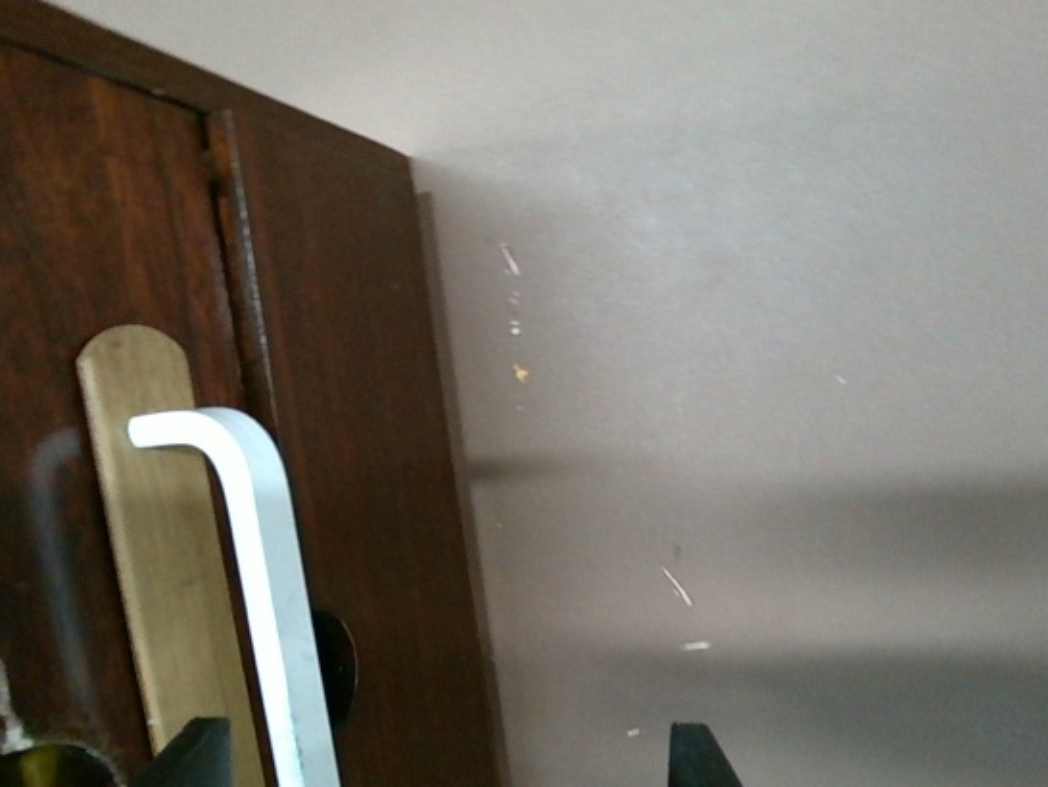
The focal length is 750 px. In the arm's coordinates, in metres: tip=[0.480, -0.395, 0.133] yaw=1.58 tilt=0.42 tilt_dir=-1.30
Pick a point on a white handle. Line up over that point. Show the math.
White handle: at (244, 457)
Spot straight below the gripper: (615, 551)
Offset right in the image ≈ -0.043 m
Offset up in the image ≈ 0.062 m
Image right, in the arm's axes = (cos(yaw), sin(yaw)) = (cos(1.58), sin(1.58)) = (-0.009, 1.000)
Image up, in the arm's axes = (-sin(yaw), cos(yaw)) = (-1.000, -0.009)
Move = offset right * image right + offset up * image up = -0.043 * (-0.009, 1.000) + 0.062 * (-1.000, -0.009) = (-0.062, -0.044) m
Goal = tip + move = (0.480, -0.395) + (-0.062, -0.044) = (0.418, -0.439) m
Distance to move = sqrt((-0.062)^2 + (-0.044)^2) = 0.076 m
Lined up before moving (within 0.02 m)? 0.076 >= 0.02, so no
